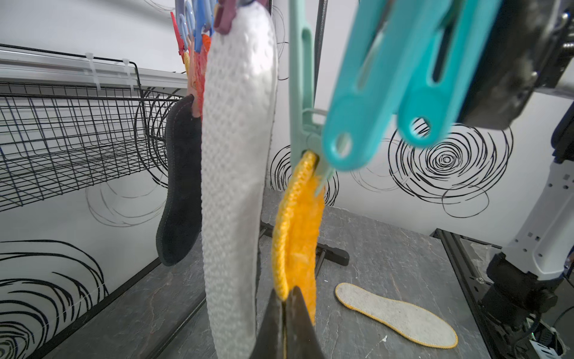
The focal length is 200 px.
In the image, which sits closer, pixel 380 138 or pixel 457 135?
pixel 380 138

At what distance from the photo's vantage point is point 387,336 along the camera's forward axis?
39.1 centimetres

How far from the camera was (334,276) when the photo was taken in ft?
1.659

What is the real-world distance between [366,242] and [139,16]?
75.1cm

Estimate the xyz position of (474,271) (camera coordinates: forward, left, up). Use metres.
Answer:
(0.552, -0.523, -0.233)

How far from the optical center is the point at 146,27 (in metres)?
0.394

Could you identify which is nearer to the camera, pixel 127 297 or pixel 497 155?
pixel 127 297

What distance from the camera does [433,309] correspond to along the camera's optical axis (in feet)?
1.481

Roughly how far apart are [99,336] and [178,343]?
0.138 metres

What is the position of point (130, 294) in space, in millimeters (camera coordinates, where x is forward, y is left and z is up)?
(416, 321, -221)

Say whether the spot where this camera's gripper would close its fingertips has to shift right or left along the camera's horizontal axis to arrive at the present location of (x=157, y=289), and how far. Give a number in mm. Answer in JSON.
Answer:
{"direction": "left", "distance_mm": 276}

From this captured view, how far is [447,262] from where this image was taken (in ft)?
1.923

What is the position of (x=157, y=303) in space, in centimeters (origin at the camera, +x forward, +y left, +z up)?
(40.7, 26.0, -23.2)

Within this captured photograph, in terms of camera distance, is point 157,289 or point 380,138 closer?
point 380,138

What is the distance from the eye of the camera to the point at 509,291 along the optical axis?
1.300 feet

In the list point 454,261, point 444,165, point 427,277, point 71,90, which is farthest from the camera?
point 444,165

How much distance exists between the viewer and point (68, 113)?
319 millimetres

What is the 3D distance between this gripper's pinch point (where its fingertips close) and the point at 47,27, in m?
0.458

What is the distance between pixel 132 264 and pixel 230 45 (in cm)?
57.6

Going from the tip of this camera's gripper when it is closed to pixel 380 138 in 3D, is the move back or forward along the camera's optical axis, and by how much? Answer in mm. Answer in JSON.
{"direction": "back", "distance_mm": 34}

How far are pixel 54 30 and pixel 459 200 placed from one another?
1024 mm

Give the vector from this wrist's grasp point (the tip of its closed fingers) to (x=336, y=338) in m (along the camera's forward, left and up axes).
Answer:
(0.285, -0.097, -0.229)

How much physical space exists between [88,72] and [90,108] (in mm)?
54

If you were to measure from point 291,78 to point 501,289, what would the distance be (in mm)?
605

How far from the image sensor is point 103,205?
408 millimetres

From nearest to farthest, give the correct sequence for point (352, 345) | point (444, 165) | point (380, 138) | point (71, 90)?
point (380, 138) → point (71, 90) → point (352, 345) → point (444, 165)

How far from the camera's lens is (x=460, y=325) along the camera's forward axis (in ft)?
1.391
